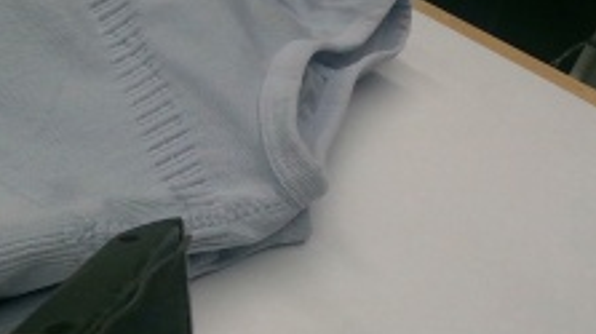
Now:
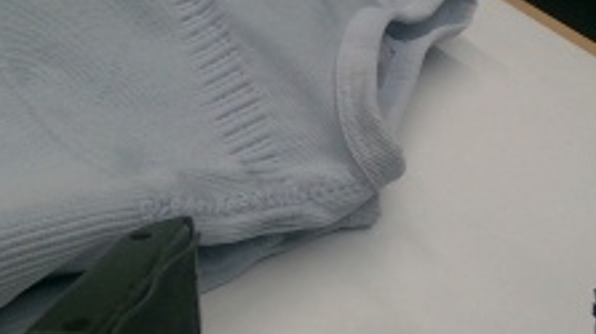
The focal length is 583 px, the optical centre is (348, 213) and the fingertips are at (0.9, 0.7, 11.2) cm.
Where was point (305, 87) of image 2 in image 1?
[232, 117]
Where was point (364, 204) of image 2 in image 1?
[292, 221]
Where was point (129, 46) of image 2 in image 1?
[64, 88]
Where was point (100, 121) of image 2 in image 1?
[35, 157]
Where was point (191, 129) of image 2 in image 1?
[123, 160]
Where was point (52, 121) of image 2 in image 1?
out of view
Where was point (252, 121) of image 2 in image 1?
[183, 150]
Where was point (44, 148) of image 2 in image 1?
out of view
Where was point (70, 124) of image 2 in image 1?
[6, 161]
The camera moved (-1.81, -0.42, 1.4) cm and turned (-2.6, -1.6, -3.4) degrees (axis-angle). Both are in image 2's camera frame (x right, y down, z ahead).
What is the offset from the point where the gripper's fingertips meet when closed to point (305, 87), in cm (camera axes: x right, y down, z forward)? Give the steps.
In image 1: (232, 117)
Lens distortion: small
Without the rotation = (232, 117) rotated by (2.6, 1.6, 3.4) degrees = (255, 84)
Parallax in x = 255 - 305 = -50 px
Pixels from centre = 255 - 348 = -93 px
Depth = (focal length * move right - pixels from centre * move ahead) / parallax = (583 * (-1.81) - (-93) * 1.4) / (-50) = (-1055.23 - (-130.2)) / (-50) = -925.03 / (-50) = 18.5 cm
Right of the camera = (x - centre x) * depth / focal length = (305 - 348) * 18.5 / 583 = -1.4 cm
Down from the camera = (y - centre y) * depth / focal length = (87 - 213) * 18.5 / 583 = -4.0 cm
Offset = (right, down, depth) - fingertips = (-1.4, -4.0, 18.5) - (0.9, 0.7, 11.2) = (-2.3, -4.7, 7.3) cm
Would the fingertips close on that exact spot? no
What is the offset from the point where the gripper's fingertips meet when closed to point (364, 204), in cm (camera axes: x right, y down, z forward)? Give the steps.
In image 1: (292, 221)
Lens distortion: small
Without the rotation = (292, 221) rotated by (2.6, 1.6, 3.4) degrees = (309, 192)
Parallax in x = 309 - 364 = -55 px
Pixels from centre = 309 - 348 = -39 px
Depth = (focal length * move right - pixels from centre * move ahead) / parallax = (583 * (-1.81) - (-39) * 1.4) / (-55) = (-1055.23 - (-54.6)) / (-55) = -1000.63 / (-55) = 18.2 cm
Right of the camera = (x - centre x) * depth / focal length = (364 - 348) * 18.2 / 583 = 0.5 cm
Down from the camera = (y - centre y) * depth / focal length = (204 - 213) * 18.2 / 583 = -0.3 cm
Offset = (right, down, depth) - fingertips = (0.5, -0.3, 18.2) - (0.9, 0.7, 11.2) = (-0.4, -1.0, 7.0) cm
Would the fingertips close on that exact spot? no
